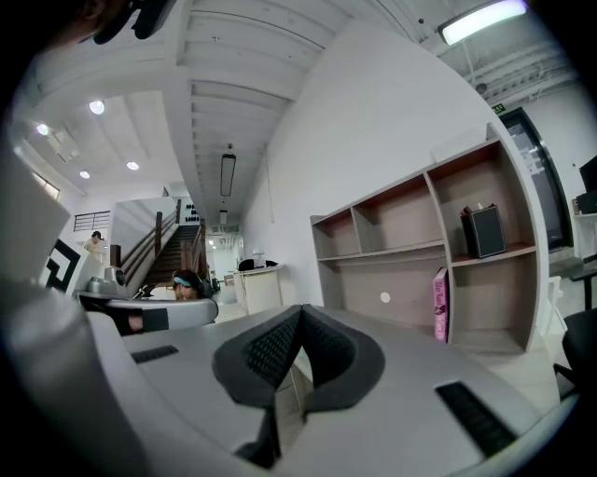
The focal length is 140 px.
<question>Could you estimate how far pixel x=372, y=187 is from the camera? Reply in plain English.</question>
<answer>About 611 mm from the camera.</answer>
<question>Could you estimate how far pixel x=212, y=263 is from the camera? Reply in plain English.</question>
<answer>About 4067 mm from the camera.</answer>
<question>Could you estimate how far pixel x=367, y=252 is from the camera? Reply in plain English.</question>
<answer>About 525 mm from the camera.</answer>
<question>Could you estimate how far pixel x=346, y=118 is from the camera? Reply in plain English.</question>
<answer>About 685 mm from the camera.</answer>
<question>Could you estimate how far pixel x=173, y=209 is from the camera? Reply in plain English.</question>
<answer>About 4571 mm from the camera.</answer>
<question>Could you estimate how far pixel x=318, y=314 is from the camera? Reply in plain English.</question>
<answer>About 95 mm from the camera.</answer>
